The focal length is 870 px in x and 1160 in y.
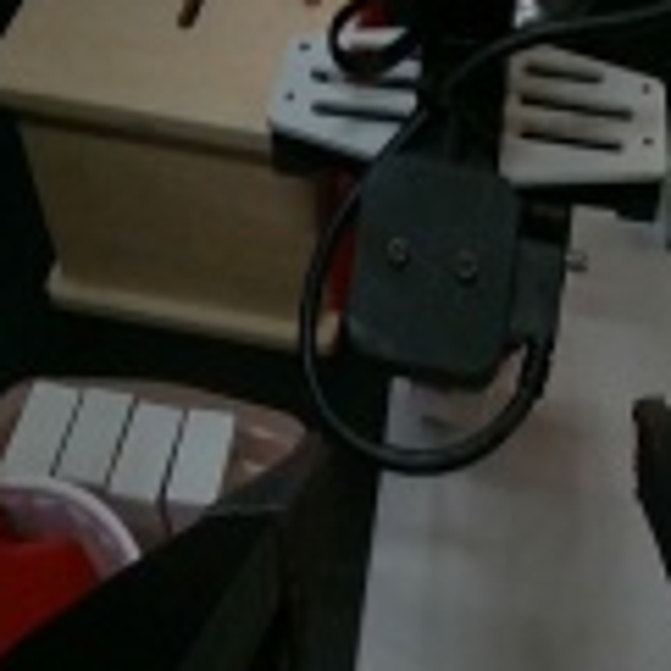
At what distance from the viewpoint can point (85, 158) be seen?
389 millimetres

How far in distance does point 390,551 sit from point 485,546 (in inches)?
1.60

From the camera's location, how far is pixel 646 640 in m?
0.35

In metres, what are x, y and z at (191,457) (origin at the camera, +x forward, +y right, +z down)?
(0.356, -0.056, 0.036)

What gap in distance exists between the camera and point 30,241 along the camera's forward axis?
1.532 ft

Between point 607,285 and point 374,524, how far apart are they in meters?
0.16

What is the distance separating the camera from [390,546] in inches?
14.72

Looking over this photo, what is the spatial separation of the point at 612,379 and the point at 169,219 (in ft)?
0.71

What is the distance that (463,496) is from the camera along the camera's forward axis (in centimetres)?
38.4

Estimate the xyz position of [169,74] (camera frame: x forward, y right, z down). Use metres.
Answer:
(0.373, -0.068, -0.081)

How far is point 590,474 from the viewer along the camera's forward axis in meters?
0.39

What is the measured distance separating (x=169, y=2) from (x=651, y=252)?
0.26 meters

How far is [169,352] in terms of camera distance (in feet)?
1.41

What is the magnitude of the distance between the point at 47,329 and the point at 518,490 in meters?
0.23

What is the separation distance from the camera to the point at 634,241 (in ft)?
1.49

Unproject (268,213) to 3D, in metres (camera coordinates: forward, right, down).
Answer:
(0.385, -0.028, -0.040)

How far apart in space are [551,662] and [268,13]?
9.52 inches

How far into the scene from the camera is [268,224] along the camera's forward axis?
0.39 meters
